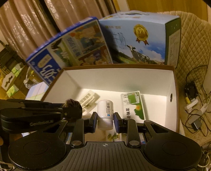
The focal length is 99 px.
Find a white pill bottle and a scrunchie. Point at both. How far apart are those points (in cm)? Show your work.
White pill bottle: at (105, 112), depth ~ 13.5 cm
Scrunchie: at (72, 104), depth ~ 18.5 cm
Difference in the image plane ~ 6.4 cm
Depth difference = 18.5 - 13.5 = 5.0 cm
Total distance = sqrt(difference in the image plane**2 + depth difference**2) = sqrt(6.4**2 + 5.0**2) = 8.1 cm
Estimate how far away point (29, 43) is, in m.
1.10
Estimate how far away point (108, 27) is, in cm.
29.7
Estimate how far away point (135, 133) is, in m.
0.07
